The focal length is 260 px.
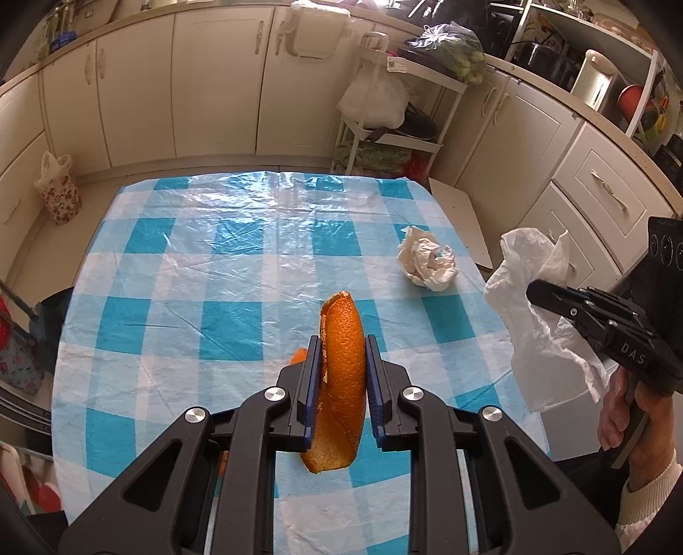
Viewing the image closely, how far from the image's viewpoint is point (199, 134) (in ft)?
2.83

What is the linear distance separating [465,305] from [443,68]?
31.42 inches

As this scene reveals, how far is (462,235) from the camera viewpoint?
2.206ft

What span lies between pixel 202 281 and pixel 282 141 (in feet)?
3.14

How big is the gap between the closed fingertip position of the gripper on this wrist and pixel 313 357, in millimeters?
28

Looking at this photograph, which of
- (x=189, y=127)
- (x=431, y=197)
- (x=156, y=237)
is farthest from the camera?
(x=189, y=127)

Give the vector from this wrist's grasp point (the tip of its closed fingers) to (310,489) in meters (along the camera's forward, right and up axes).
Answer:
(0.014, -0.021, -0.119)

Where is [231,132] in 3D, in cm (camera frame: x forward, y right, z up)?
(89.8, -44.4, 59.4)

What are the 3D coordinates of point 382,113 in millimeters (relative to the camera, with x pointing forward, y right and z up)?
(714, 135, 521)

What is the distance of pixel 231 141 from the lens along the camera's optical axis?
0.93 metres

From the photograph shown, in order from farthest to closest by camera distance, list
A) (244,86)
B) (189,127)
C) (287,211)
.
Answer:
(189,127) > (244,86) > (287,211)

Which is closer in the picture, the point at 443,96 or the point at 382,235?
the point at 382,235

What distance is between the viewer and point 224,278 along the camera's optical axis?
0.24 metres

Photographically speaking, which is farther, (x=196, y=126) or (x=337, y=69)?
(x=196, y=126)

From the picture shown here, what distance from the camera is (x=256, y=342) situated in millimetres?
209

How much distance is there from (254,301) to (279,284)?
3.1 centimetres

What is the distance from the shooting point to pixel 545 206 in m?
0.55

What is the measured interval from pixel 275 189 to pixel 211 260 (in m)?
0.14

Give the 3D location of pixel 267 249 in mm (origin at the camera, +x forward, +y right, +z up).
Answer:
(270, -76, 30)

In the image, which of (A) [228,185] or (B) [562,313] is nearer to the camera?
(B) [562,313]

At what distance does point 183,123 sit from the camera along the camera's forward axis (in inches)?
31.20

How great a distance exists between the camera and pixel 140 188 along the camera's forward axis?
0.915ft

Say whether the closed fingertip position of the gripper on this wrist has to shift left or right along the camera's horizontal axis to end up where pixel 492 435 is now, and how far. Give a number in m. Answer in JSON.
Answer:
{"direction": "right", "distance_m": 0.044}

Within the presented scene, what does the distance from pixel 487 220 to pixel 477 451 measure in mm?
900

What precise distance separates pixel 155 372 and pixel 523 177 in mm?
921

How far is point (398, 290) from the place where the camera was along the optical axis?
27.6cm

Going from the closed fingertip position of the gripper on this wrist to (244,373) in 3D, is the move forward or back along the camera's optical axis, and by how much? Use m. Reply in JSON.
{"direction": "forward", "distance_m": 0.060}
